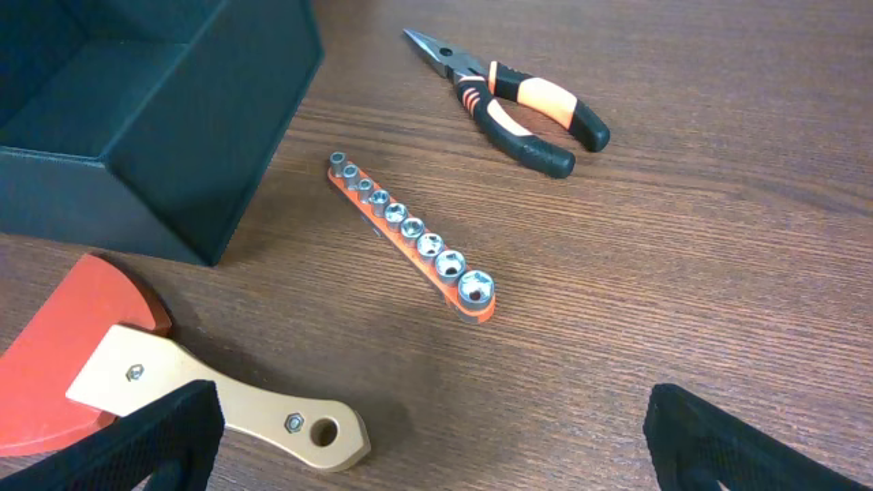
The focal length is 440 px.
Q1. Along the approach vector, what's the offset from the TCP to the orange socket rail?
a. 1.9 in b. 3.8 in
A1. b. 3.8 in

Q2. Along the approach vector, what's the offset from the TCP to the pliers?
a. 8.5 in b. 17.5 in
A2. a. 8.5 in

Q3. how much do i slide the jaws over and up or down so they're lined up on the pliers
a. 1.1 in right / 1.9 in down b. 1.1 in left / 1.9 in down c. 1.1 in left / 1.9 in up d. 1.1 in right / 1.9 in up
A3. d. 1.1 in right / 1.9 in up

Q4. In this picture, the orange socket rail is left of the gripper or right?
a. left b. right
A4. b. right

